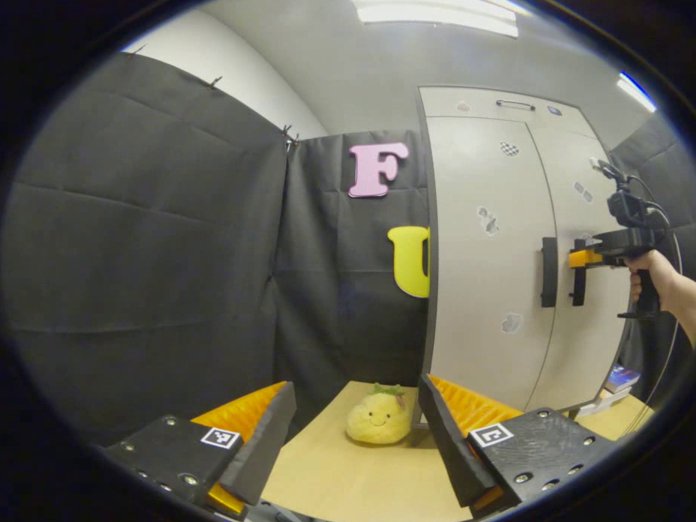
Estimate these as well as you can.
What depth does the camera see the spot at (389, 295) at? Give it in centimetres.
92.7
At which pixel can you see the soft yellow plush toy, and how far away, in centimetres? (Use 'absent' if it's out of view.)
(378, 420), 46.9 cm
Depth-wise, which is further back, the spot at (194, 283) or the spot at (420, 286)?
spot at (420, 286)
